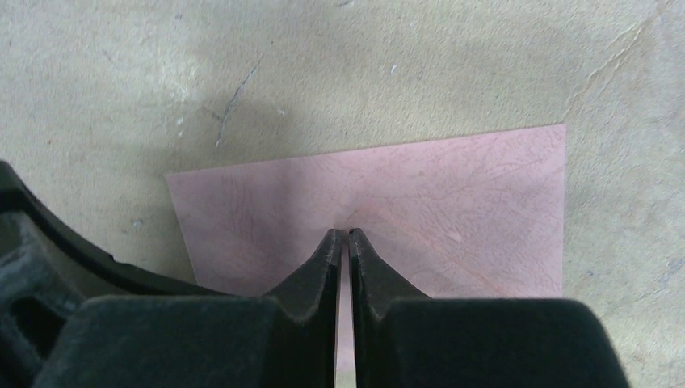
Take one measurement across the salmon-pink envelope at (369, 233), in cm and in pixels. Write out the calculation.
True size: about 16.5 cm
Opposite edges: (190, 256), (562, 210)
Size in pixels = sqrt((562 - 190)^2 + (256 - 210)^2) = 375 px
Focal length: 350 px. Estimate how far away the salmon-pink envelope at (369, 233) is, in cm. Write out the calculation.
Distance from the camera = focal length * true size / size in pixels = 350 * 16.5 / 375 = 15.4 cm
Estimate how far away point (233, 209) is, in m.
0.15
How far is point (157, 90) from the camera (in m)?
0.14
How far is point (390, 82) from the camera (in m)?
0.14
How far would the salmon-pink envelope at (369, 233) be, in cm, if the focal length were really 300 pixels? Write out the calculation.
Distance from the camera = focal length * true size / size in pixels = 300 * 16.5 / 375 = 13.2 cm
